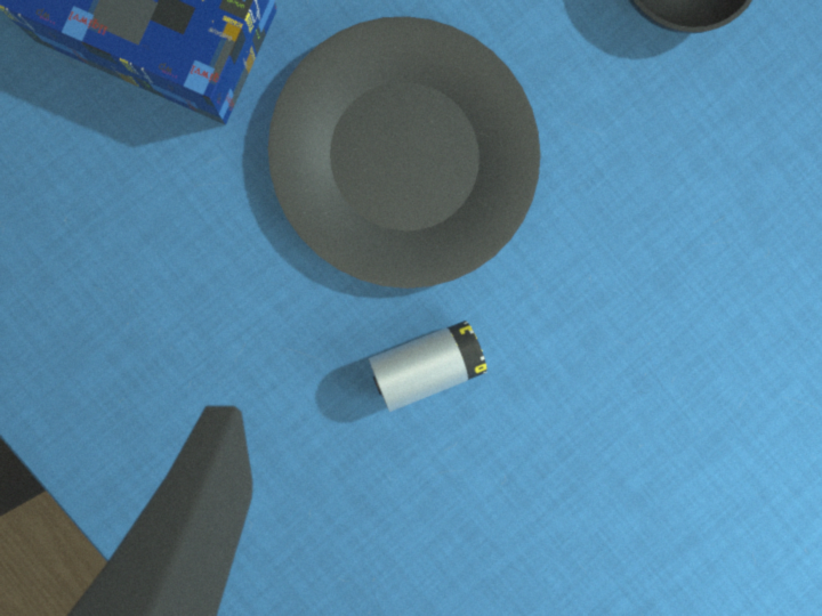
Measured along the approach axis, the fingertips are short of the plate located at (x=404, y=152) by 0.328 m.
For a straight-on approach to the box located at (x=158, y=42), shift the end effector 0.159 m left and 0.009 m up.
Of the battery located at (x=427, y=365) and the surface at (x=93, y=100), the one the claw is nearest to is the battery located at (x=427, y=365).
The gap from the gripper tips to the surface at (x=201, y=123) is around 0.363 m.
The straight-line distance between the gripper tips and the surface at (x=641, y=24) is 0.408 m.
